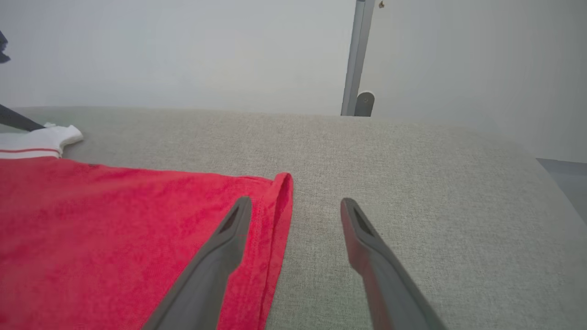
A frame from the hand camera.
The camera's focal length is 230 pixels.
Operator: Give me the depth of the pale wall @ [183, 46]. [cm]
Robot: That's 48.1 cm.
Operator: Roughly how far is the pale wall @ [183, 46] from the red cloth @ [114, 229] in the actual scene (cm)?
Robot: I'd say 42.9 cm.
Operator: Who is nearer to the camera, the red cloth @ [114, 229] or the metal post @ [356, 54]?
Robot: The red cloth sits closer.
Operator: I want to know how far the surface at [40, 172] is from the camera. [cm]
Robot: The camera is 23.6 cm from the surface at [40, 172].
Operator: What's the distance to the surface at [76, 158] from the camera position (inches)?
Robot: 10.6 in from the camera.
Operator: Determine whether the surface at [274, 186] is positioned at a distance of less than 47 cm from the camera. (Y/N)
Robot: Y.
